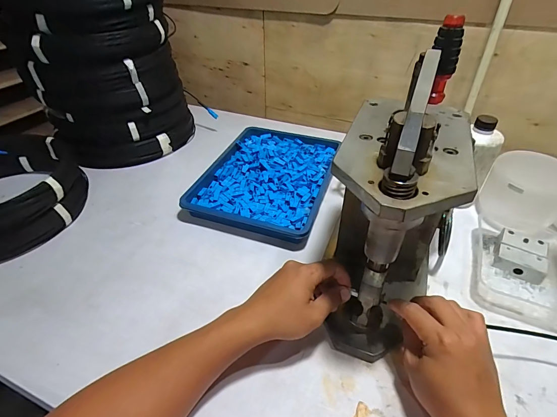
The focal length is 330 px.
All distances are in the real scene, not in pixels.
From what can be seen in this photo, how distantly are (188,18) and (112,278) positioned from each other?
76.6cm

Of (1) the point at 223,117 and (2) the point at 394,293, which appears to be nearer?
(2) the point at 394,293

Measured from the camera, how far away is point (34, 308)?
44.5 centimetres

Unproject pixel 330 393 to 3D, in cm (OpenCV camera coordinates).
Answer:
(5.9, 20.8, 36.5)

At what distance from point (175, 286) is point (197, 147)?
0.41 meters

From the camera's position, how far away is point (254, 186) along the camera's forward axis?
2.104 ft

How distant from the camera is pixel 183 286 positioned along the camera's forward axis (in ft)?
1.59

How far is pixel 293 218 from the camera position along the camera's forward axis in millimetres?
566

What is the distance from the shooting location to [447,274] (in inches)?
19.59

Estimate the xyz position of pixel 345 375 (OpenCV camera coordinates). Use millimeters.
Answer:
(78, 197, 381)

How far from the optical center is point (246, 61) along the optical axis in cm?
93.3

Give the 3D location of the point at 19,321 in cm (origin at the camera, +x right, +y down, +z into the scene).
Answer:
(-34.4, 15.0, 43.2)

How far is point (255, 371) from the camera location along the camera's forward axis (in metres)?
0.39

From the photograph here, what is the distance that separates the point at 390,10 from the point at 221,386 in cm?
80.8

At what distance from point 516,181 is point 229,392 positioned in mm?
555

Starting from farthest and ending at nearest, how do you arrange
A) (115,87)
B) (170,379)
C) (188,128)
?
1. (188,128)
2. (115,87)
3. (170,379)

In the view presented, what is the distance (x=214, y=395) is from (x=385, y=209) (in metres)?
0.28

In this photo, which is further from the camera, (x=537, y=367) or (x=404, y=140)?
(x=537, y=367)

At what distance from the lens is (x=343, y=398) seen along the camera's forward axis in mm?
361

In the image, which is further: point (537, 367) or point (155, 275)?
point (155, 275)

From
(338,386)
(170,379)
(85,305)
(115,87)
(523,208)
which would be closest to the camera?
(170,379)

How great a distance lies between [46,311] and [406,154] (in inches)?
19.53

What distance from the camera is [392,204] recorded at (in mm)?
279
